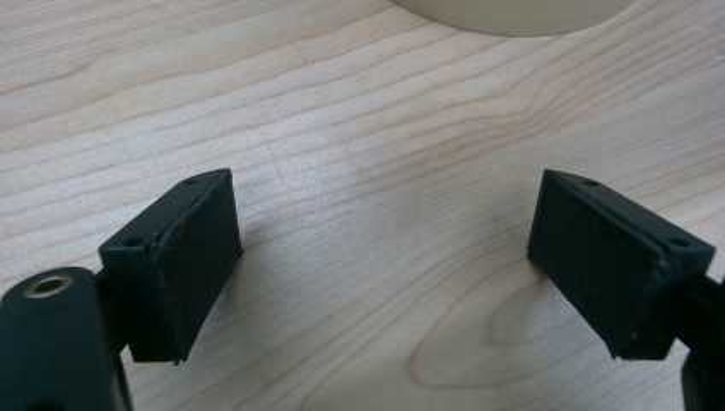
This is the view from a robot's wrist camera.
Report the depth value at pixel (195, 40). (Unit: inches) 5.1 in
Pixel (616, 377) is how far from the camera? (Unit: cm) 8.9 cm
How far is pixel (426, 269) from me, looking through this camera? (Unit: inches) 3.9 in
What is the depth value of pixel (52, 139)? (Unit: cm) 11.2 cm
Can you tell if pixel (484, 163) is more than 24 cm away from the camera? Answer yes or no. no
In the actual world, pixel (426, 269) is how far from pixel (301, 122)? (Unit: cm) 5.9 cm
